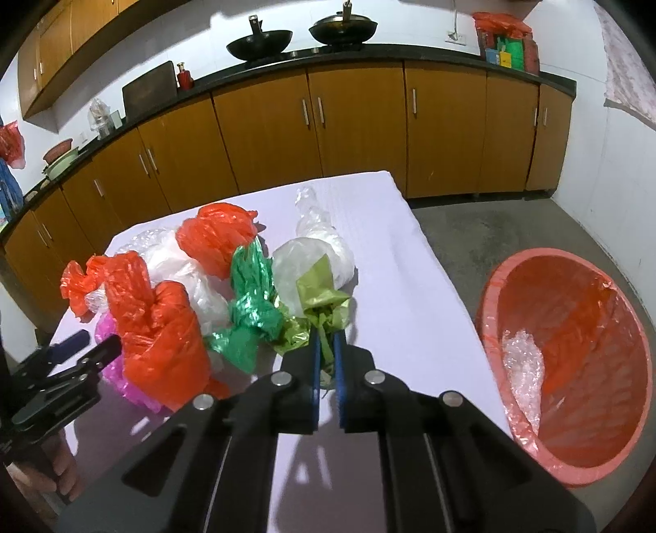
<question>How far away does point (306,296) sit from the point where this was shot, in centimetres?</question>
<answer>12.6</answer>
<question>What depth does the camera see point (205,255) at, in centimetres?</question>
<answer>18.8</answer>
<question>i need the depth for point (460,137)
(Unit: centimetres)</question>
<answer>90.9</answer>
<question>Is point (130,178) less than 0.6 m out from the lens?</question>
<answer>No.</answer>
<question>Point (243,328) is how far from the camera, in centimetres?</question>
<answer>15.7</answer>
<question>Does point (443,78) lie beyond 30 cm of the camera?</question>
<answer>Yes.</answer>
